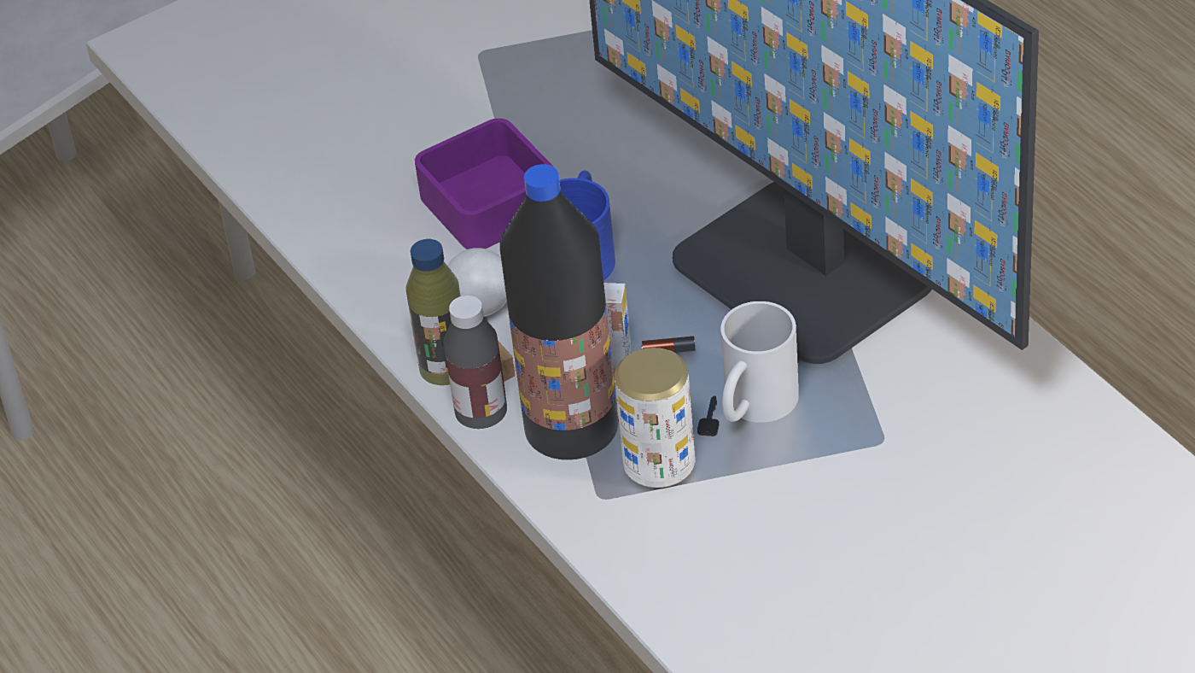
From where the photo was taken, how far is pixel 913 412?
9.113 feet

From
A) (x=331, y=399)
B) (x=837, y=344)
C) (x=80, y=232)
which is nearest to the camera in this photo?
(x=837, y=344)

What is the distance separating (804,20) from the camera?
2.678m

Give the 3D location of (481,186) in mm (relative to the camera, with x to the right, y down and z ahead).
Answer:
(-117, -152, 3042)

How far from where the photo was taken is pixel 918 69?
257.8 cm

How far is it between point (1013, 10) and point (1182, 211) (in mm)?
475

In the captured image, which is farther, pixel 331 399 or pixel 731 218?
pixel 331 399

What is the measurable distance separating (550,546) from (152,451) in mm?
1207

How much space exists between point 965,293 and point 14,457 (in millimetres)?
1543

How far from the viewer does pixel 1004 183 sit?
2.566m

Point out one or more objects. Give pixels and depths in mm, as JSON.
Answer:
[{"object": "key", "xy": [709, 422], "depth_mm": 2783}, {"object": "monitor", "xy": [851, 152], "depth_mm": 2731}]

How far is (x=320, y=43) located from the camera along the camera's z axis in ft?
10.603

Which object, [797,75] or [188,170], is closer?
[797,75]

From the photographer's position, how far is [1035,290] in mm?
3872

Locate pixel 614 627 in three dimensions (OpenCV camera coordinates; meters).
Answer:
(0.015, 0.257, 2.652)

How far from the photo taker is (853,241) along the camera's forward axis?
9.621 ft

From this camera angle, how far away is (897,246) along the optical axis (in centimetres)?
275.2

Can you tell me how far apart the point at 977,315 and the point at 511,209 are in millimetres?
511
